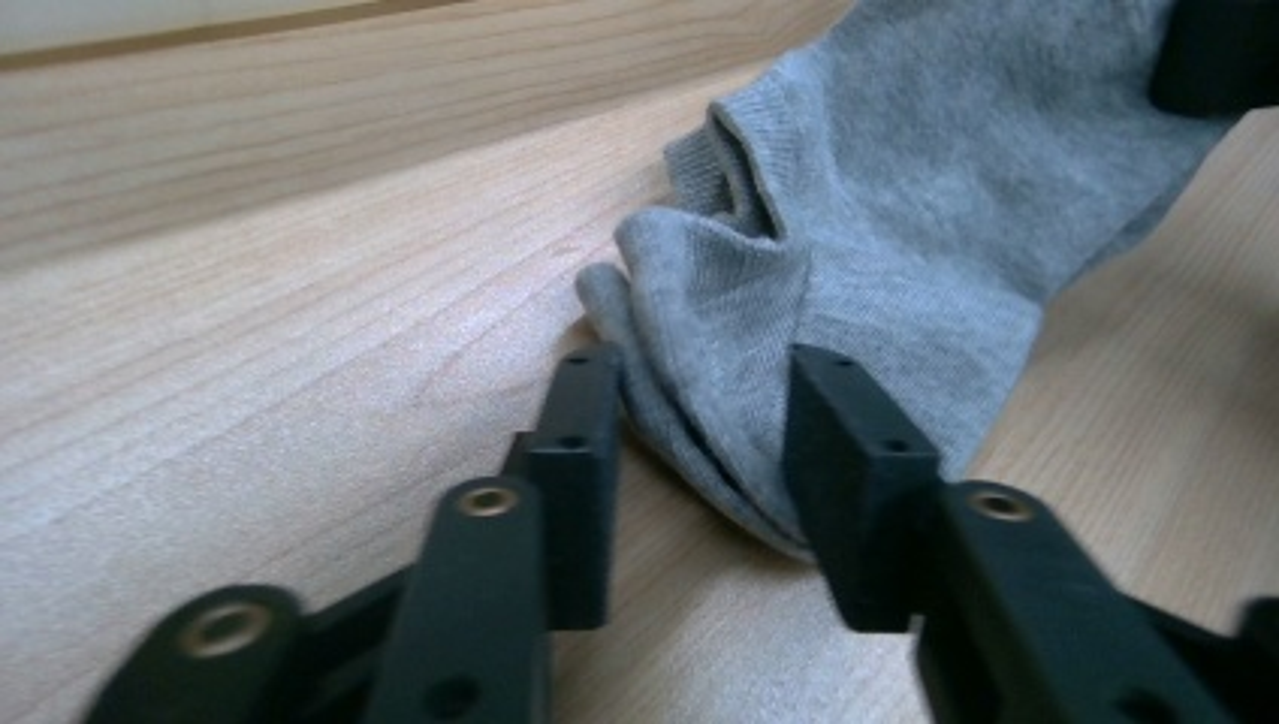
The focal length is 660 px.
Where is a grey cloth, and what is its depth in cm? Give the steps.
Position in the image: (948, 158)
Endpoints: (735, 94), (1036, 327)
Apparent size = √((1036 - 735)² + (327 - 94)²) = 381 px
Real size ≈ 7.1 cm
Depth = focal length · real size / apparent size = 660 · 7.1 / 381 = 12.3 cm
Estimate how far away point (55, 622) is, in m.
0.079
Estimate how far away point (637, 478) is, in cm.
10.6
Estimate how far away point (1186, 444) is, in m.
0.163
